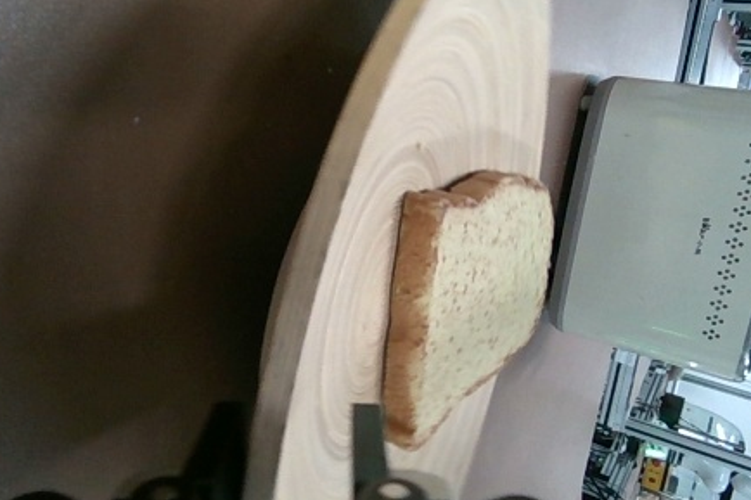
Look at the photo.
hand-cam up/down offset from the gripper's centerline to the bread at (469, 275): up 3.0 centimeters
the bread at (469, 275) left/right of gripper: right
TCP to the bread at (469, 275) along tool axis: 9.9 centimeters
